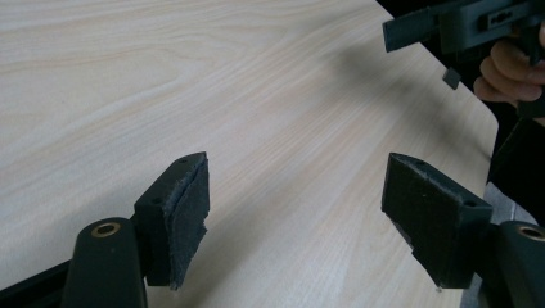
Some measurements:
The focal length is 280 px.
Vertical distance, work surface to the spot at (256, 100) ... 0 centimetres
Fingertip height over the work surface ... 5 centimetres
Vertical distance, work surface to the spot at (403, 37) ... 5 centimetres
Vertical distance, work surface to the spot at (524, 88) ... 8 centimetres
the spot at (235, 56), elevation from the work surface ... 0 centimetres
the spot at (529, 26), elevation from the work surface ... 11 centimetres
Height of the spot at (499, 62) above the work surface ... 8 centimetres
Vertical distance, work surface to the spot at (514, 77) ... 8 centimetres
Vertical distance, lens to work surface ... 14 centimetres
